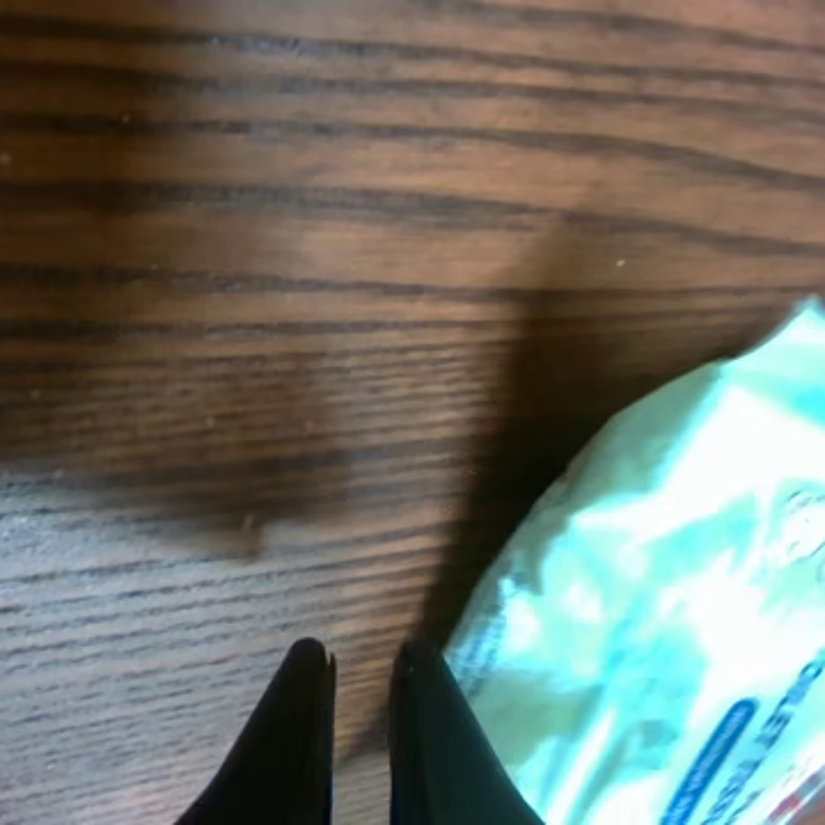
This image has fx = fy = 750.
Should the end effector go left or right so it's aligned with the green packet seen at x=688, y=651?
right

